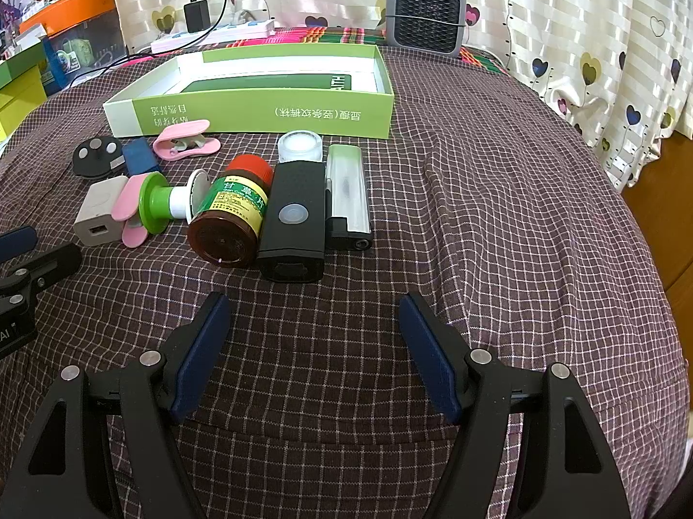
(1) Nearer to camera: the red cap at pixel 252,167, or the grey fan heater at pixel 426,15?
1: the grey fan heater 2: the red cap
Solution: 2
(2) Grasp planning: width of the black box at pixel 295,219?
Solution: 2.6cm
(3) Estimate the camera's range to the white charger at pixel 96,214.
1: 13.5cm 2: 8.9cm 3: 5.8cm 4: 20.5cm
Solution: 1
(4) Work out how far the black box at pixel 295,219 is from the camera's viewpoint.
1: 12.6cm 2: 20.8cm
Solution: 1
